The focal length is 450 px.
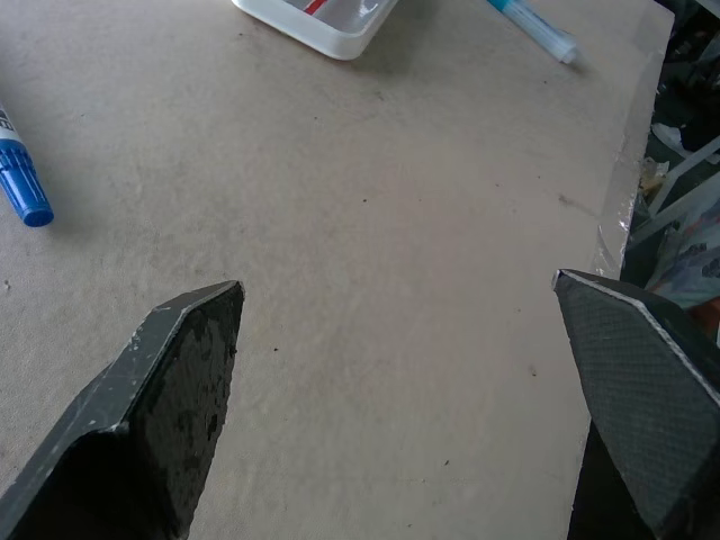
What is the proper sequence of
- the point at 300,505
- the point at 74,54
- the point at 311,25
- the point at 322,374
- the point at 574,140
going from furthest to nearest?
the point at 574,140, the point at 311,25, the point at 74,54, the point at 322,374, the point at 300,505

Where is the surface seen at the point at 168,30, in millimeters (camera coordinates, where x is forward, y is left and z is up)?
(218, 97, 121)

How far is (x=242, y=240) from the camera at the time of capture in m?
0.17

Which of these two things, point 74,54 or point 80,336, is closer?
point 80,336

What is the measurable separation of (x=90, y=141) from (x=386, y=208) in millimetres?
127

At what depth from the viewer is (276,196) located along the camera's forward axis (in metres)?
0.19

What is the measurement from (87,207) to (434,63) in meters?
0.24

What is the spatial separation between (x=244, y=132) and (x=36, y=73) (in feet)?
0.28

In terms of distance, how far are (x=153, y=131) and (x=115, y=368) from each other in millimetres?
152

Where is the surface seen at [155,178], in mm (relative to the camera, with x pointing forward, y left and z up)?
(174, 81, 37)

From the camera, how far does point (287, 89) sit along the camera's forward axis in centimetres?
22.8

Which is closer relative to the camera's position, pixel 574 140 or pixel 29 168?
pixel 29 168

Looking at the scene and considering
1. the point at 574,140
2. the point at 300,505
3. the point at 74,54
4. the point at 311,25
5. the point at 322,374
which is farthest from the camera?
the point at 574,140

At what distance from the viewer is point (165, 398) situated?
0.06 metres

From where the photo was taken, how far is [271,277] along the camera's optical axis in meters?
0.17

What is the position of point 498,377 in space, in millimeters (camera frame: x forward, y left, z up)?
(183, -57, -44)

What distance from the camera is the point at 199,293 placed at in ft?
0.29

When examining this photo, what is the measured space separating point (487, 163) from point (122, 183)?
19.5cm

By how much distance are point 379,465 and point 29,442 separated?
101 millimetres

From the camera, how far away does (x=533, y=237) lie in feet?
0.79

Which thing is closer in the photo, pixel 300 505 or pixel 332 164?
pixel 300 505

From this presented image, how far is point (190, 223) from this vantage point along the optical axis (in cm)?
16.9

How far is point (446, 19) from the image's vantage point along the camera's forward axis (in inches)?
13.74
